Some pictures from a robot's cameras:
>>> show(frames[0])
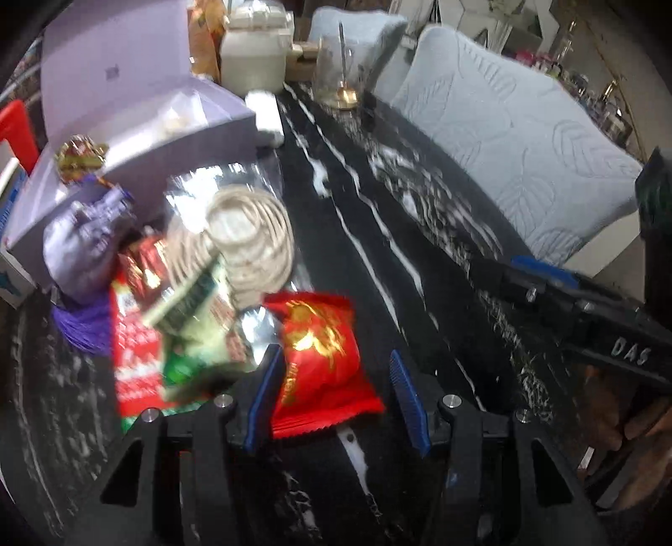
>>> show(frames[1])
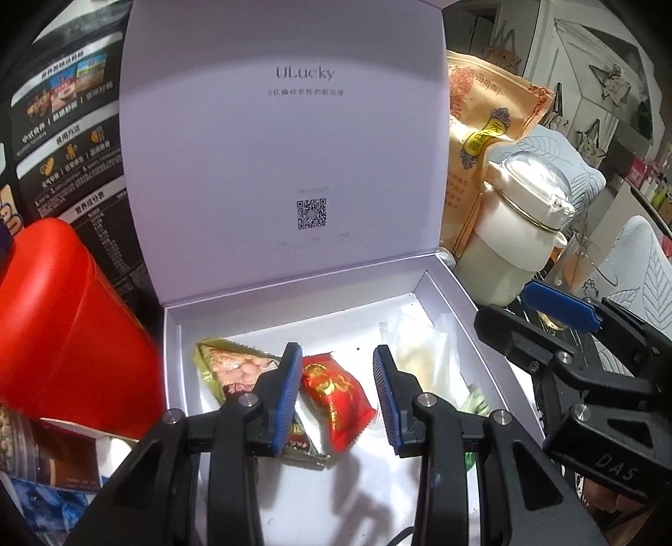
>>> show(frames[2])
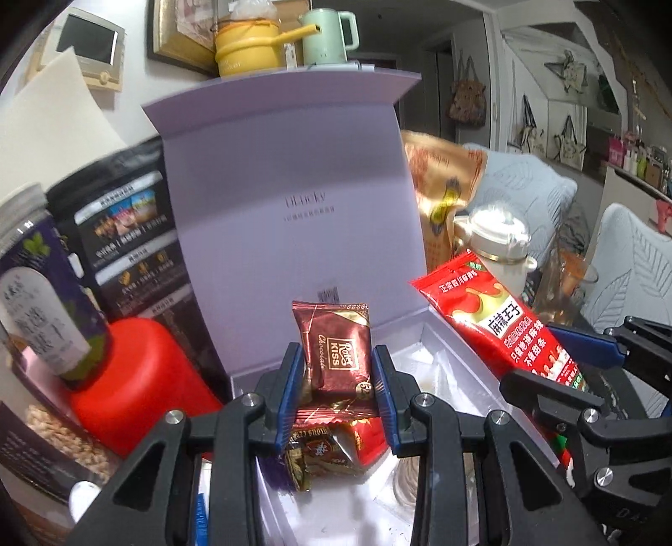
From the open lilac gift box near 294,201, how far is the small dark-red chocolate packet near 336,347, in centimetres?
Approximately 13.6cm

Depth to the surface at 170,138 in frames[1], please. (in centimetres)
Approximately 10.2cm

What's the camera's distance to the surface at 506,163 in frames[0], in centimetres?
Approximately 28.0cm

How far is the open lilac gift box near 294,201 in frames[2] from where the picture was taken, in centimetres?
Approximately 20.4cm

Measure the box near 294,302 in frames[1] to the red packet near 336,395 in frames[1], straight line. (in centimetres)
Approximately 7.6cm

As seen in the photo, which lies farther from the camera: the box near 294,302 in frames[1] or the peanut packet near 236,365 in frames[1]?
The box

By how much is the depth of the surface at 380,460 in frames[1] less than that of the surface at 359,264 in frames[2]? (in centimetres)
8.1cm

